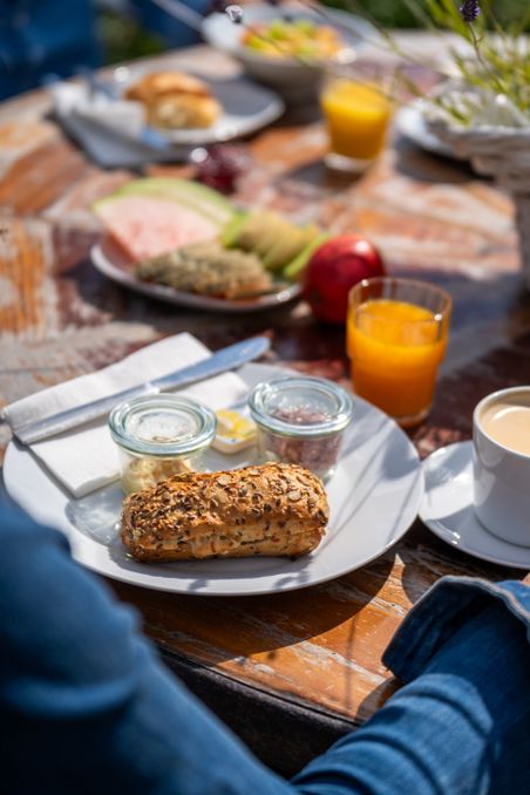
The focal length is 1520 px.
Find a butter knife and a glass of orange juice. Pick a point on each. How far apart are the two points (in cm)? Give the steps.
Butter knife: at (147, 388), depth ≈ 108.0 cm
Glass of orange juice: at (398, 344), depth ≈ 111.5 cm
Difference in the image plane ≈ 18.5 cm
Depth difference = 111.5 - 108.0 = 3.5 cm
Distance = √(difference in the image plane² + depth difference²) = √(18.5² + 3.5²) = 18.8 cm
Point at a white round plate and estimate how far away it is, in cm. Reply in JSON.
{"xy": [179, 298], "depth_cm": 122.2}
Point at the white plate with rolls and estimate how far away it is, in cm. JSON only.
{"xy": [230, 97], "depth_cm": 164.2}
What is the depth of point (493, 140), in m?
1.14
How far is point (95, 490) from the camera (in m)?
1.00
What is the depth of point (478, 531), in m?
1.00
